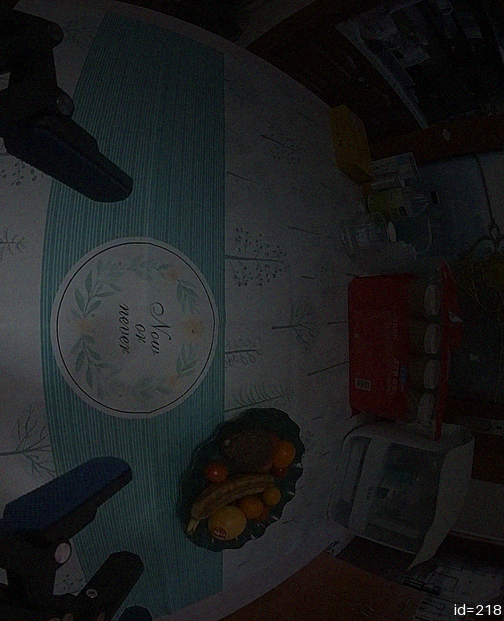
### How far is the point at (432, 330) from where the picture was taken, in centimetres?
48.2 cm

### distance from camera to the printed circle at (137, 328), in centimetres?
31.9 cm

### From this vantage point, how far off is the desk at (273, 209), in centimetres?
47.3 cm

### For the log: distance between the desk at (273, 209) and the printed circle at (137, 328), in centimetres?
28.9 cm

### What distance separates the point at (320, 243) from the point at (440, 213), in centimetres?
38.8 cm

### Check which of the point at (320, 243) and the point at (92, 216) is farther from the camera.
the point at (320, 243)

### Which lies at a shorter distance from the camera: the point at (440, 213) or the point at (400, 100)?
the point at (440, 213)

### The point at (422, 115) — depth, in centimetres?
156.0 cm

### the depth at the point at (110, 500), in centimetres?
28.1 cm

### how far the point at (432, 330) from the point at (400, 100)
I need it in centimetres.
168.3 cm

